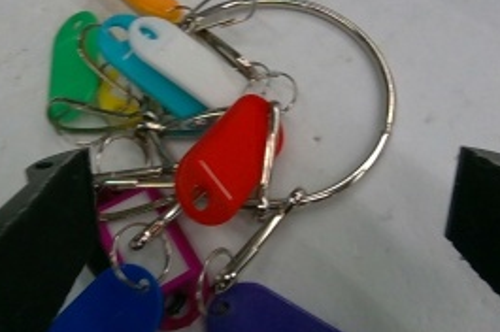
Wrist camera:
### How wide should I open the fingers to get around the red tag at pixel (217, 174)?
Best guess: 2.1 centimetres.

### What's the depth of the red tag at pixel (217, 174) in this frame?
I'd say 11.0 centimetres.

